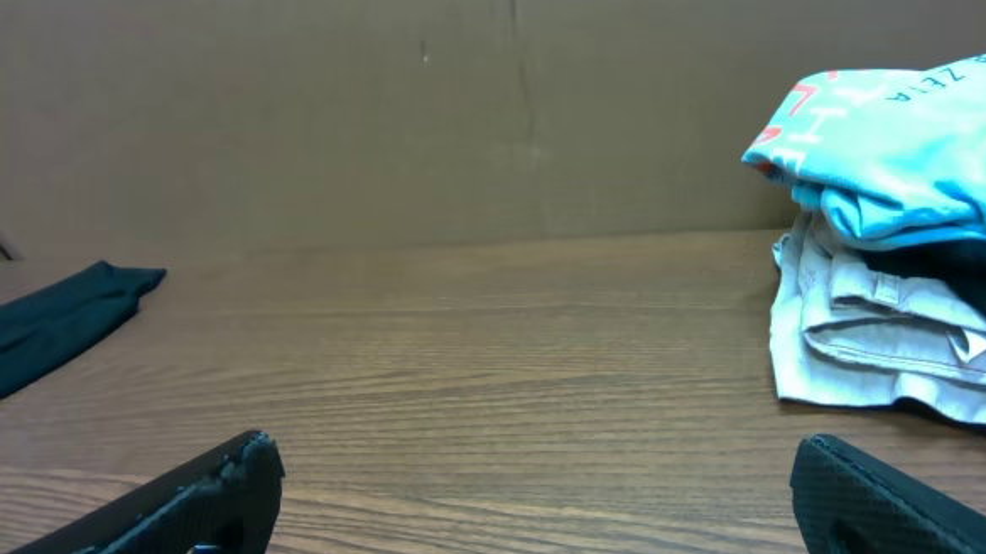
Q1. Tell me the end-effector-frame translation to the garment @ (929, 154). [centimetres] Count right and up and forward as positive.
A1. (+21.7, +0.0, +22.8)

